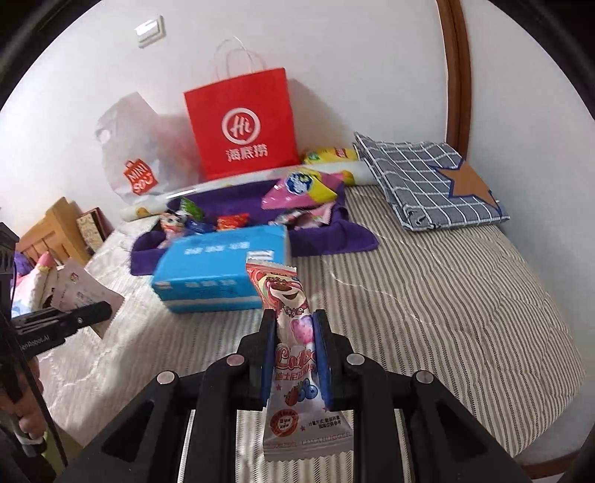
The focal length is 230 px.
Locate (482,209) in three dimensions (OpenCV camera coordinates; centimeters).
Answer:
(34.6, -8.9, 30.3)

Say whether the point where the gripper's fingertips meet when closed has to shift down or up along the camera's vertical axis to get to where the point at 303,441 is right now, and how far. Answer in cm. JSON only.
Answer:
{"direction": "down", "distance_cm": 3.8}

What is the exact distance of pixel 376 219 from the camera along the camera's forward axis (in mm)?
360

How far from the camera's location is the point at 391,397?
0.180 feet

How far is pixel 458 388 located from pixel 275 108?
0.534 meters

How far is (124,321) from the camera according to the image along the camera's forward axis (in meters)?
0.255

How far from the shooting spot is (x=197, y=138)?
1.438 ft

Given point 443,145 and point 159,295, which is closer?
point 159,295

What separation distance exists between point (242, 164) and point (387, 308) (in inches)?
17.11

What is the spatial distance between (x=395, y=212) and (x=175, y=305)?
0.359m

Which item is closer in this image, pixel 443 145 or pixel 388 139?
pixel 443 145

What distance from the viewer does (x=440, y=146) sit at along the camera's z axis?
428 millimetres

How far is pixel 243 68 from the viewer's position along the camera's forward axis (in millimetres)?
407

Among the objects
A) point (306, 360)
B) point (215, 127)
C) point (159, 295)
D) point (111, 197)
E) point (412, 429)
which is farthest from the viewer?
point (111, 197)

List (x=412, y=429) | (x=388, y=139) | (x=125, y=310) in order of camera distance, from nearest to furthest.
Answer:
(x=412, y=429) < (x=125, y=310) < (x=388, y=139)

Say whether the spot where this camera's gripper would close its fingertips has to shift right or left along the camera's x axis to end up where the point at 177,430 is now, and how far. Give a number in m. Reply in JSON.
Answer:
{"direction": "left", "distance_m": 0.037}

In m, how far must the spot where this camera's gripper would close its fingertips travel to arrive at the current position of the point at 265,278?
0.031

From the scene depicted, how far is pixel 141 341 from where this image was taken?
23.0 cm

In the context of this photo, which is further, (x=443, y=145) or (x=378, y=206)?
(x=443, y=145)

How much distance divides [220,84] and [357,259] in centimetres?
43.8

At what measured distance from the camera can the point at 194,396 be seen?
62 millimetres

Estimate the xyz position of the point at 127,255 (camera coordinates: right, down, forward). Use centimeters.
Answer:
(-34.9, -0.7, 38.7)

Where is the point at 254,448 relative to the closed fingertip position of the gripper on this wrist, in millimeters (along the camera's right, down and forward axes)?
(-35, 125, 12)

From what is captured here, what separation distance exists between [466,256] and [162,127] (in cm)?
67.1

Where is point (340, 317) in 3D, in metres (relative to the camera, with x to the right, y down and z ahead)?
(0.049, 0.062, 0.230)

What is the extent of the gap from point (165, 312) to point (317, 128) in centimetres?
54.3

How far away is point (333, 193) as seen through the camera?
312mm
